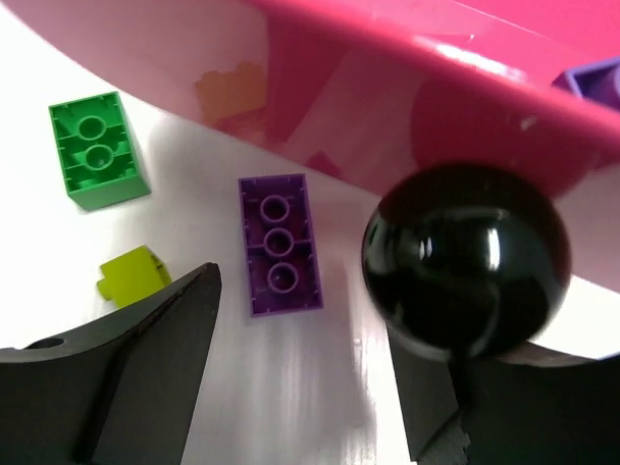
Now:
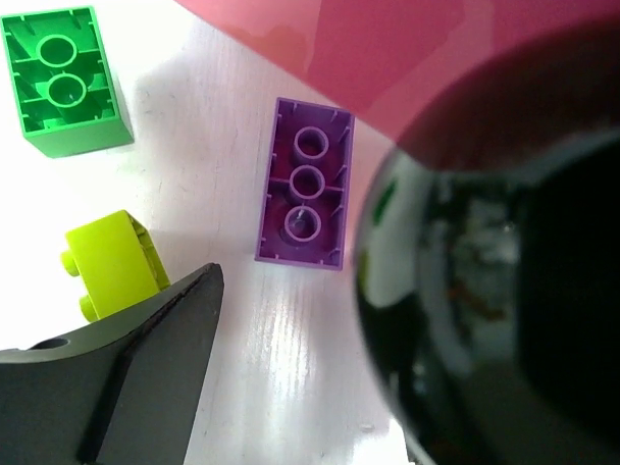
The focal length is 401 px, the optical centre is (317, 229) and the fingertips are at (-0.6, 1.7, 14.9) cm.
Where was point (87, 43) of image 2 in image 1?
[113, 119]
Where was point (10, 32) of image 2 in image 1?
[57, 117]
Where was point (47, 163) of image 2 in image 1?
[85, 215]
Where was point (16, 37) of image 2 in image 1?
[61, 120]
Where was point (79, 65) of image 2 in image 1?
[107, 137]
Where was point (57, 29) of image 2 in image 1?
[91, 111]
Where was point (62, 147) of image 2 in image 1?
[96, 201]
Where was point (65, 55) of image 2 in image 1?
[97, 130]
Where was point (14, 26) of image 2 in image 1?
[60, 112]
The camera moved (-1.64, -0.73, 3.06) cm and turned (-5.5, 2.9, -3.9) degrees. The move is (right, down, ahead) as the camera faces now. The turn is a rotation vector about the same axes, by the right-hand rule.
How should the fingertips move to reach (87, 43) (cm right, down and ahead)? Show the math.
Match in image 1: (113, 119)
Lens distortion: small, but the point shifts too little to triangulate reliably
Estimated depth ≈ 14.9 cm
Right of the camera ≈ -8.7 cm
Down from the camera ≈ -7.0 cm
From the fingertips = (right, down, depth) - fingertips = (-8.7, -7.0, 14.9) - (-0.6, 1.7, 14.9) = (-8.1, -8.7, 0.0) cm
Between the fingers? no
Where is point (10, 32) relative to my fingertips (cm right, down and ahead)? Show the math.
Match in image 1: (57, 117)
Lens distortion: small
Without the rotation = (57, 117) rotated by (5.5, -2.9, 3.9) degrees = (27, 50)
Shift in y = 50 - 32 = 18 px
Pixels from centre = 50 - 229 = -179 px
Depth = (focal length · move down - pixels from centre · move ahead) / shift = (401 · (-0.73) - (-179) · 3.06) / 18 = (-292.73 - (-547.74)) / 18 = 255.01 / 18 = 14.2 cm
Right of the camera ≈ -11.0 cm
Down from the camera ≈ -7.1 cm
From the fingertips = (right, down, depth) - fingertips = (-11.0, -7.1, 14.2) - (-0.6, 1.7, 14.9) = (-10.4, -8.8, -0.7) cm
Between the fingers? no
